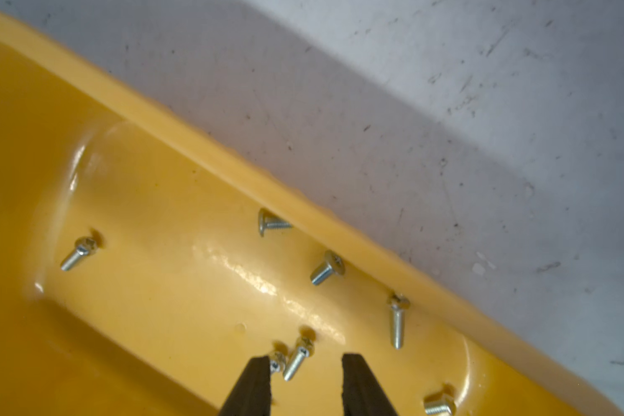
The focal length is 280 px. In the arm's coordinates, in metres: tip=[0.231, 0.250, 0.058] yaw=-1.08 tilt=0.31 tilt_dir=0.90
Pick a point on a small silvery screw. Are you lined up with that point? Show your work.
Small silvery screw: pixel (398, 316)
Where the gripper would land: (316, 305)
Gap right in the picture ≈ 0.038 m
Gap up in the picture ≈ 0.000 m
Picture right, in the arm's axes = (cos(yaw), sin(yaw)) = (cos(-1.08), sin(-1.08)) = (0.471, -0.882)
Picture up, in the arm's axes = (-sin(yaw), cos(yaw)) = (0.882, 0.471)
Move = gap right × picture right + gap up × picture up = 0.038 × (0.471, -0.882) + 0.000 × (0.882, 0.471) = (0.018, -0.034) m
New position = tip + move = (0.231, 0.250) + (0.018, -0.034) = (0.249, 0.216) m
Distance to move = √(0.018² + (-0.034)²) = 0.038 m
Lined up (within 0.02 m)? 0.038 ≥ 0.02, so no
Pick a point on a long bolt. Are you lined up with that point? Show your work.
Long bolt: pixel (304, 349)
Where the gripper would land: (316, 305)
Gap right in the picture ≈ -0.005 m
Gap up in the picture ≈ -0.021 m
Picture right, in the arm's axes = (cos(yaw), sin(yaw)) = (cos(-1.08), sin(-1.08)) = (0.471, -0.882)
Picture up, in the arm's axes = (-sin(yaw), cos(yaw)) = (0.882, 0.471)
Move = gap right × picture right + gap up × picture up = -0.005 × (0.471, -0.882) + (-0.021) × (0.882, 0.471) = (-0.021, -0.005) m
New position = tip + move = (0.231, 0.250) + (-0.021, -0.005) = (0.210, 0.245) m
Distance to move = √((-0.021)² + (-0.005)²) = 0.022 m
Lined up (within 0.02 m)? 0.022 ≥ 0.02, so no
